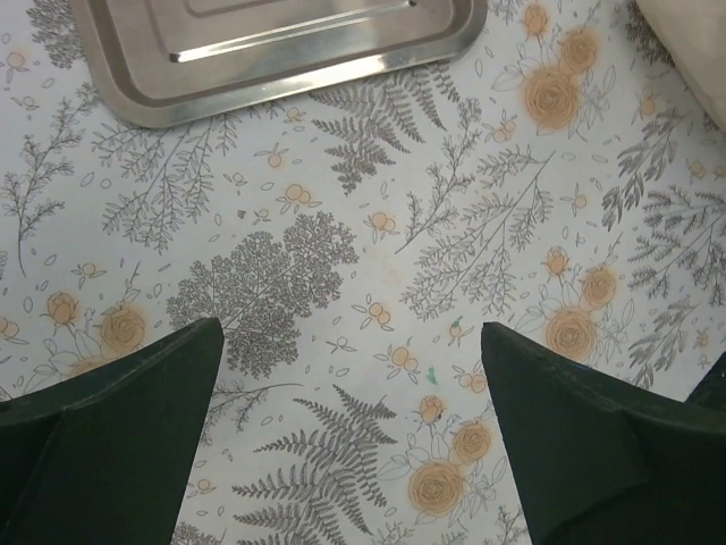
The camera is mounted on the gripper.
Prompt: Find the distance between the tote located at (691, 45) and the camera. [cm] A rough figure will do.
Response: 28 cm.

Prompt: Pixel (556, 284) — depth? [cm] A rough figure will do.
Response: 32 cm.

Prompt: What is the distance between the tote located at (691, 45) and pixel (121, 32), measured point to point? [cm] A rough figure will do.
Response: 36 cm.

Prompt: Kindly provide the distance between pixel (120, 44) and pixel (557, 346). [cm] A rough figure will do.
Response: 36 cm.

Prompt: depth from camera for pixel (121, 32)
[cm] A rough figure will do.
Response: 28 cm.

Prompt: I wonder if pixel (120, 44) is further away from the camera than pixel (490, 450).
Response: Nope.

